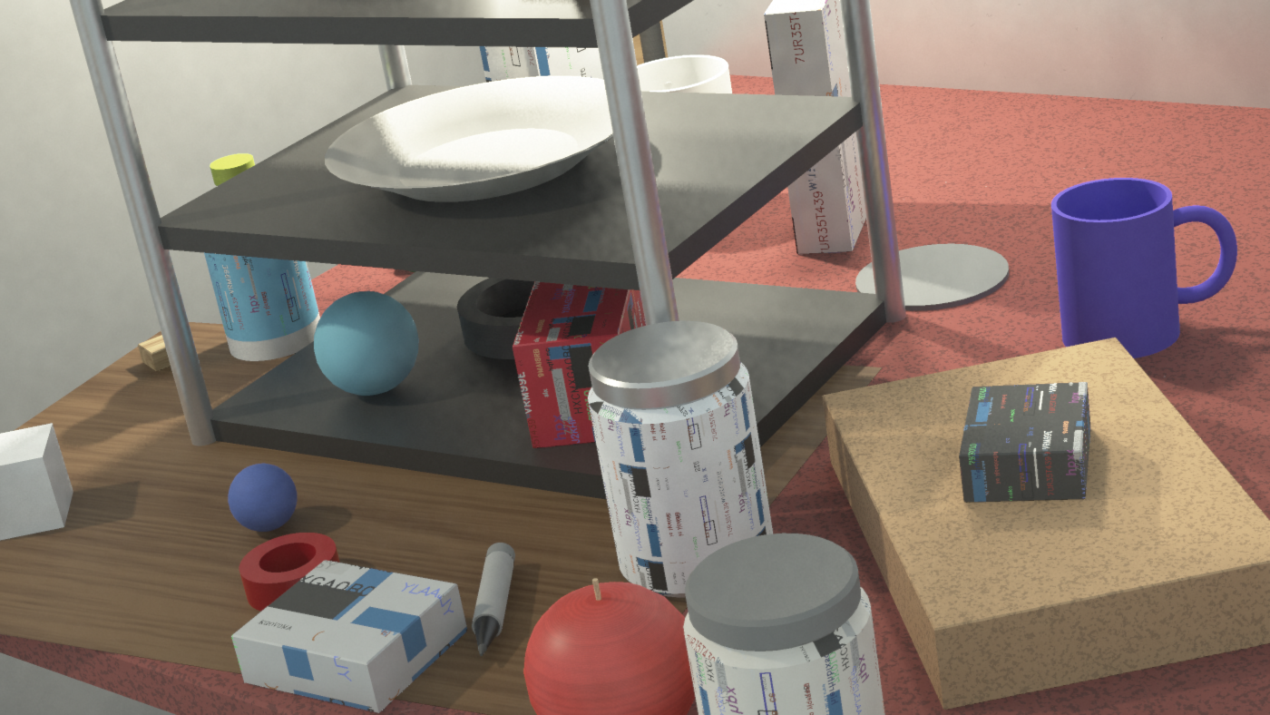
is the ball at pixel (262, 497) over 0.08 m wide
No.
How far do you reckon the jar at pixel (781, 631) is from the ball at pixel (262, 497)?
About 0.46 m.
